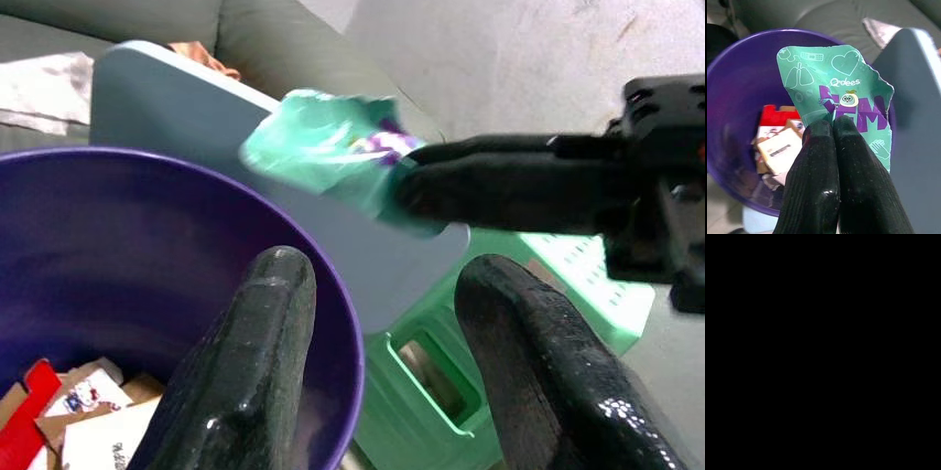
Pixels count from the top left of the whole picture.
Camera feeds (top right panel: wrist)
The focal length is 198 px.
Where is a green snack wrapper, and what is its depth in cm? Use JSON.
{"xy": [829, 83], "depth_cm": 12.9}
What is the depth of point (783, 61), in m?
0.121
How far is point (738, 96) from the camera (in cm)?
35.5
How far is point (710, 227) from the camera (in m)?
0.666
